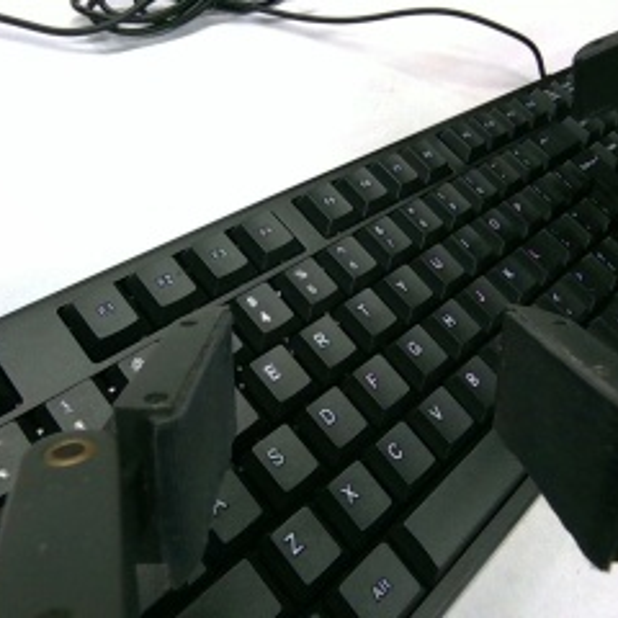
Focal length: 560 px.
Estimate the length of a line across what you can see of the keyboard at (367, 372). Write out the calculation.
True size ≈ 13.3 cm
Opposite edges: (288, 191), (462, 585)
Size in the image = sqrt((462 - 288)^2 + (585 - 191)^2) = 431 px
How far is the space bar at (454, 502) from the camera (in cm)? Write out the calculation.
True size ≈ 1.6 cm
Opposite edges: (437, 486), (481, 527)
Size in the image = sqrt((481 - 437)^2 + (527 - 486)^2) = 60 px
Depth = focal length * true size / size in the image = 560 * 1.6 / 60 = 14.9 cm
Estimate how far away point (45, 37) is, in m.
0.236
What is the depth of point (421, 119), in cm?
28.1
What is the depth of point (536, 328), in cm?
9.0
